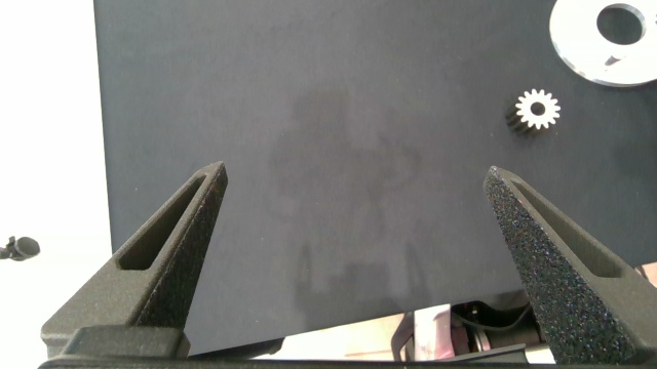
The width of the small silvery spur gear at <535, 113> is 4 centimetres.
The estimated depth of the small silvery spur gear at <535, 113> from the camera is 34 centimetres.
